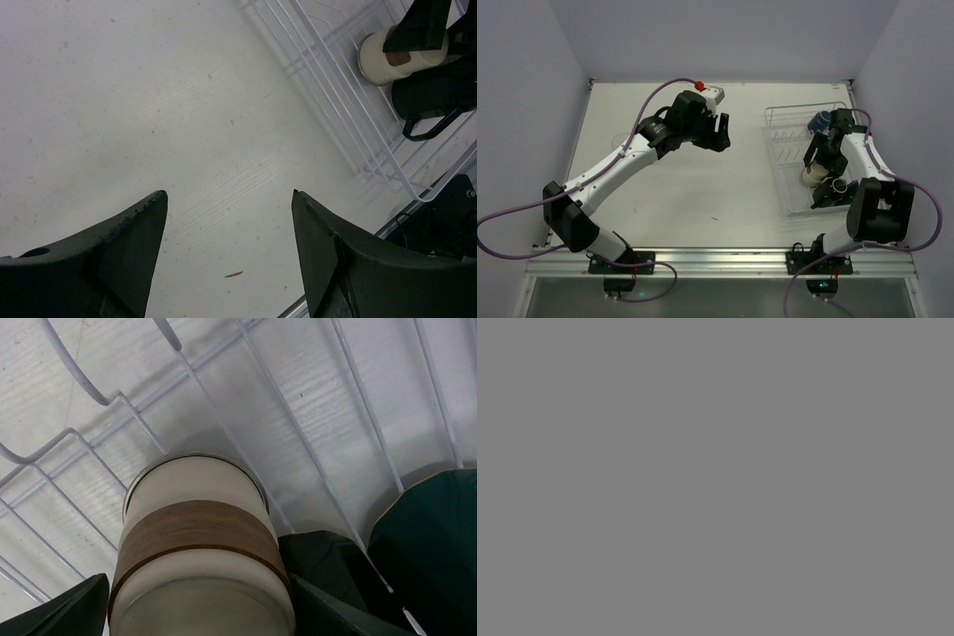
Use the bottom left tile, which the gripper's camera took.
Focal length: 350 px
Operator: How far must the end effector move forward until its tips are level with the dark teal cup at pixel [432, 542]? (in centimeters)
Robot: Around 1.6 centimeters to go.
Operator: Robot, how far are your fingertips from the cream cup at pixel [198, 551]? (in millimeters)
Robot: I'd put it at 42 millimeters.
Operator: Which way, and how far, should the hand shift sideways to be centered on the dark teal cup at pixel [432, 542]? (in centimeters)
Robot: Something like 10.9 centimeters right.
